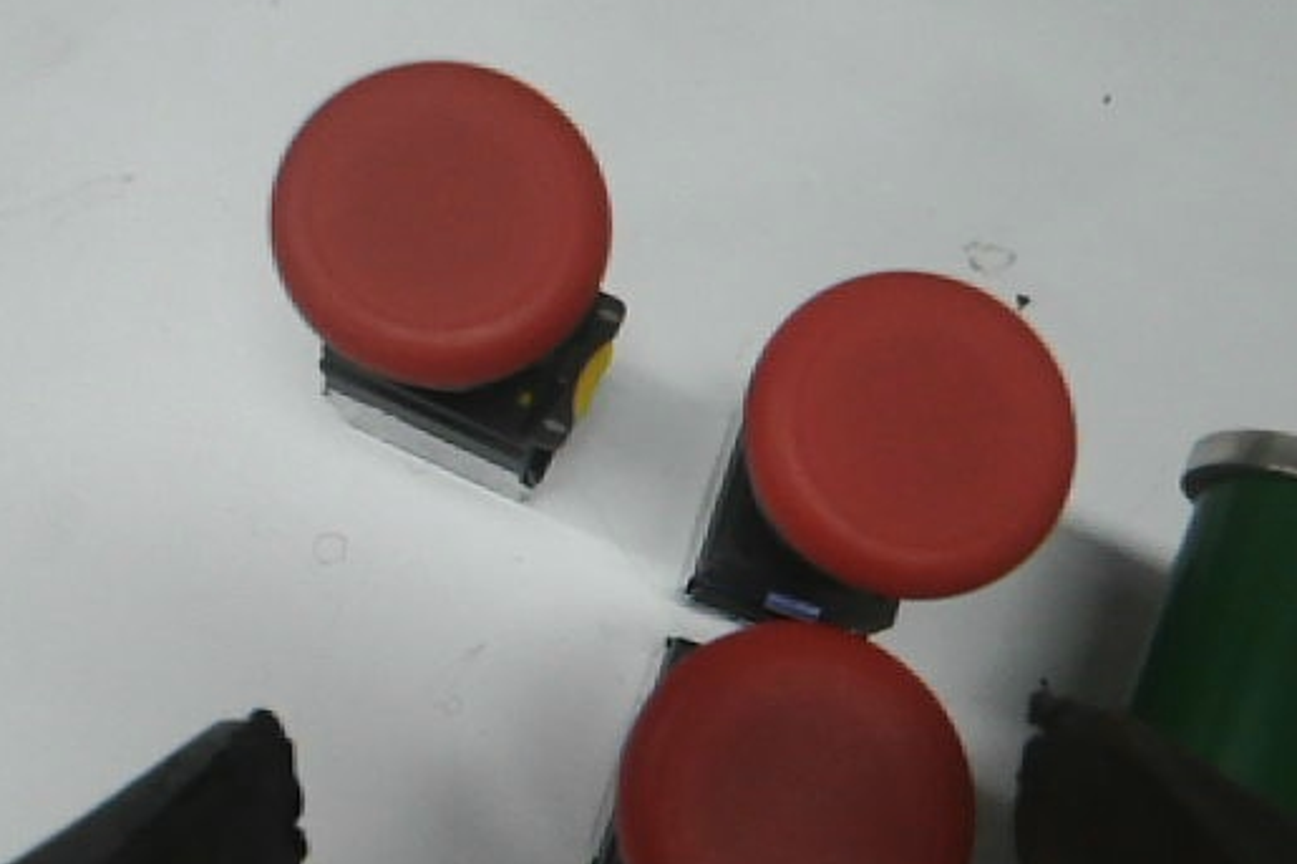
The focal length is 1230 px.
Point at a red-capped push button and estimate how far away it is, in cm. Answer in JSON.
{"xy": [910, 419], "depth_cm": 13.9}
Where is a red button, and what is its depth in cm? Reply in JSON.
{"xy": [439, 192], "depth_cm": 13.9}
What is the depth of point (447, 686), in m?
0.202
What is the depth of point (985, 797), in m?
0.208
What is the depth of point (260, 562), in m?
0.203
